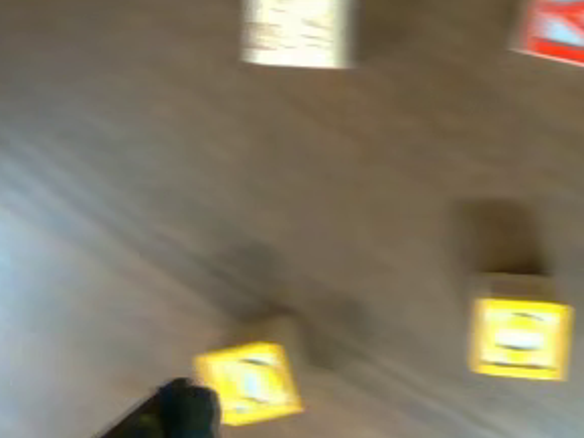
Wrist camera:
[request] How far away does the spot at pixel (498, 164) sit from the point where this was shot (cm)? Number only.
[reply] 25.2
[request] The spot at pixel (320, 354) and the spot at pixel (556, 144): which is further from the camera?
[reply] spot at pixel (320, 354)
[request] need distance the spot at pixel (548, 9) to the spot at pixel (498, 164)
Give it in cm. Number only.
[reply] 6.7
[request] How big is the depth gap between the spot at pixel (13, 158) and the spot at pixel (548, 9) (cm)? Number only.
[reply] 9.1
